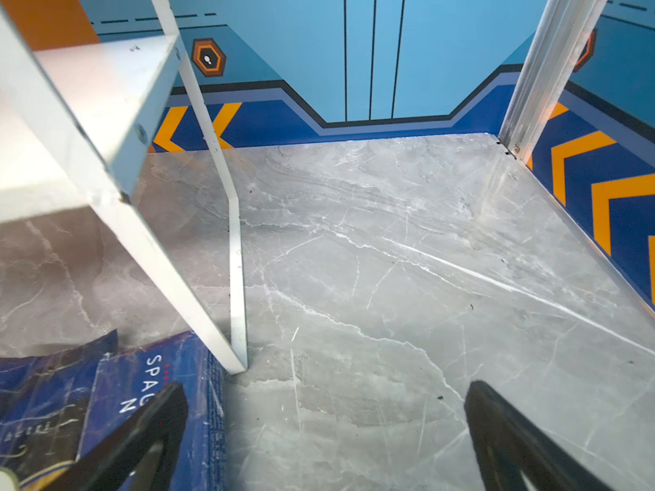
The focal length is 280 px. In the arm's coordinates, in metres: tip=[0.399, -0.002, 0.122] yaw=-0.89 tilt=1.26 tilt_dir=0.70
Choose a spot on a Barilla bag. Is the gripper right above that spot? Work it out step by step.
Barilla bag: pixel (15, 433)
Going straight down, the gripper lands at: (340, 460)
Error right in the image ≈ -0.189 m
Error up in the image ≈ 0.006 m
Image right, in the arm's axes = (cos(yaw), sin(yaw)) = (cos(-0.89), sin(-0.89)) = (0.629, -0.777)
Image up, in the arm's axes = (-sin(yaw), cos(yaw)) = (0.777, 0.629)
Move = error right * image right + error up * image up = -0.189 * (0.629, -0.777) + 0.006 * (0.777, 0.629) = (-0.114, 0.151) m
New position = tip + move = (0.399, -0.002) + (-0.114, 0.151) = (0.285, 0.149) m
Length of the move = sqrt((-0.114)^2 + 0.151^2) = 0.189 m
Lined up (within 0.02 m)? 0.189 >= 0.02, so no
